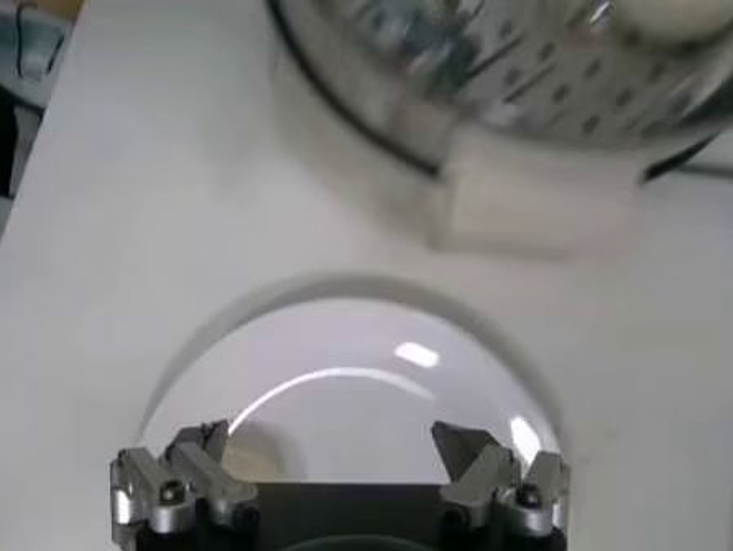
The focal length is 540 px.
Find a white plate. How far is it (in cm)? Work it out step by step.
Pixel: (331, 380)
Endpoints: (170, 387), (530, 392)
Size in the image = √((530 - 170)² + (392 - 387)²) = 360 px
Physical size ≈ 26.0 cm
Distance = focal length · physical size / size in the image = 540 · 26.0 / 360 = 39.0 cm
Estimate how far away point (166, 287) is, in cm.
41.1
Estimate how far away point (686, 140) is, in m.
0.211
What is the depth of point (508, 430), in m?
0.393
